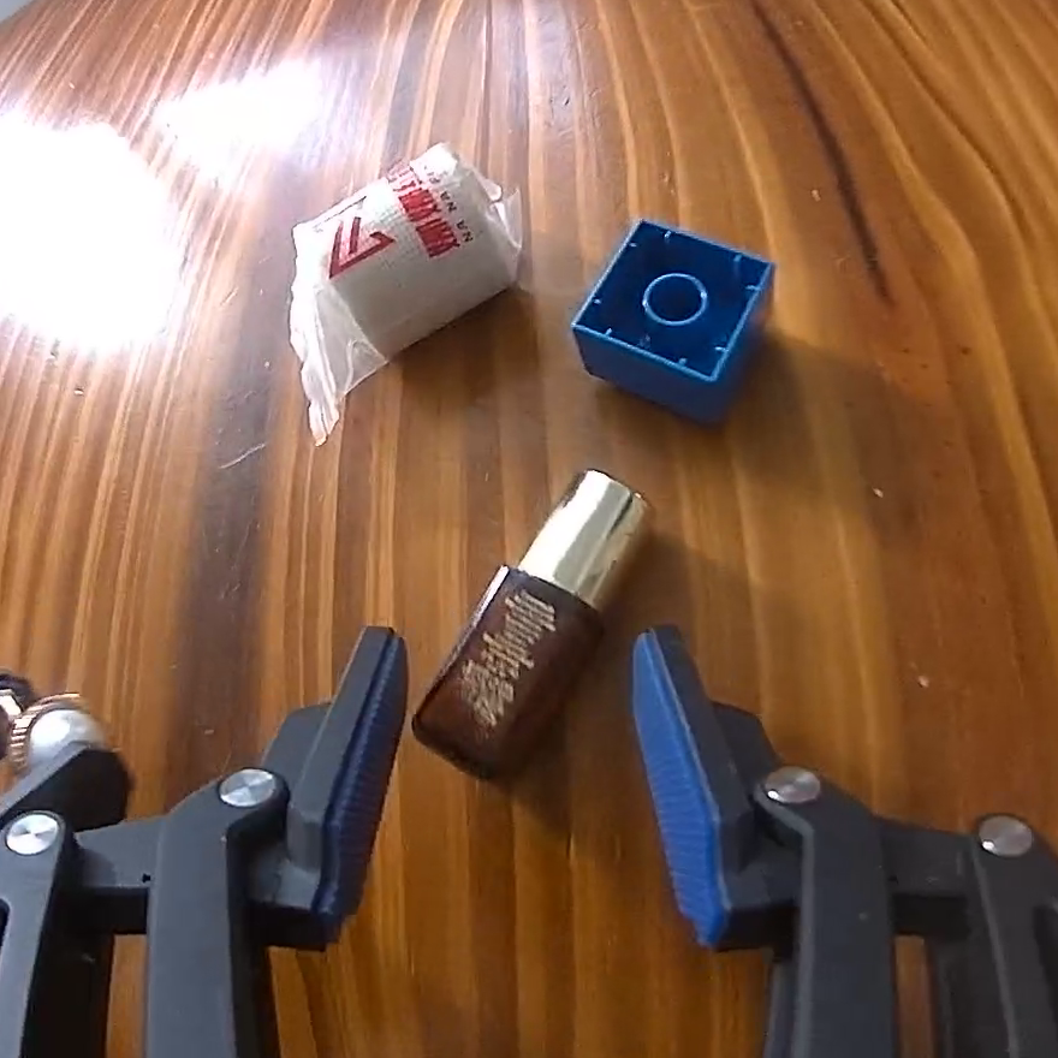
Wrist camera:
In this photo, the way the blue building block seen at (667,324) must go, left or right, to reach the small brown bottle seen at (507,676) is left.
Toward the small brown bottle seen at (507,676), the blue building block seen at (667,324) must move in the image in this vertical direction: down.
